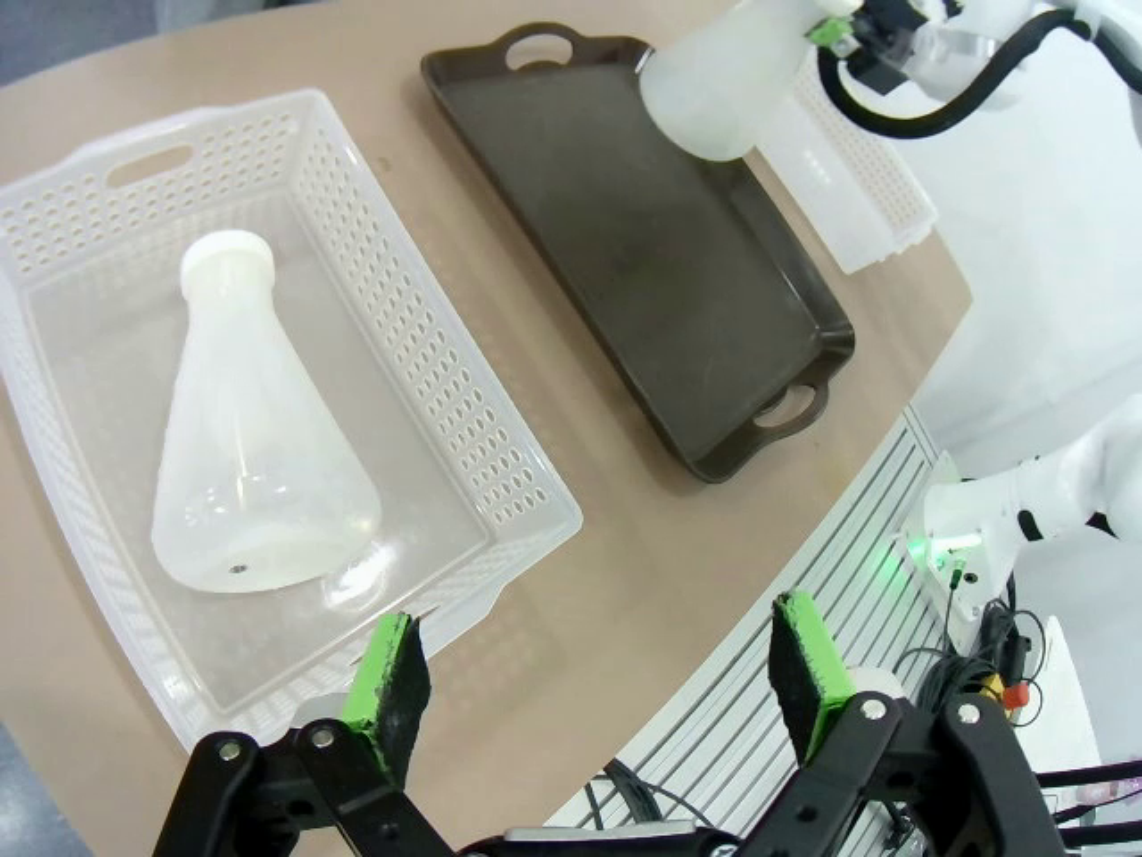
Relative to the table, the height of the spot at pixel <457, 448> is 1.6cm.
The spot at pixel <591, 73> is 0.0cm above the table.
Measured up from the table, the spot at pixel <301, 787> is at 23.4cm.
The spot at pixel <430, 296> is 7.1cm above the table.
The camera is 34.3cm above the table.
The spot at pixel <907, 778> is 28.1cm above the table.
